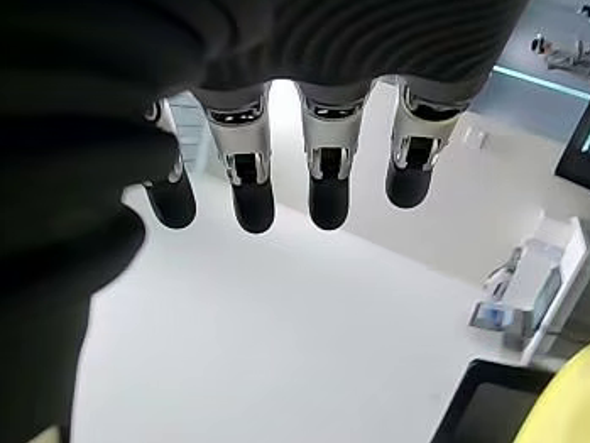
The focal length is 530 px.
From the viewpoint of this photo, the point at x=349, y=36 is 3 inches away.
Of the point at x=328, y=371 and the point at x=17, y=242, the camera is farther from the point at x=328, y=371.
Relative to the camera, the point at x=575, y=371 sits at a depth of 5 inches.
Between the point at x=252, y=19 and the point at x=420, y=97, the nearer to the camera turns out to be the point at x=252, y=19.
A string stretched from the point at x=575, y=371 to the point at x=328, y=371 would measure 36 inches.
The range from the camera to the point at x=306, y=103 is 6 inches.
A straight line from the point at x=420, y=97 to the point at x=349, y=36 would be 2 inches long.
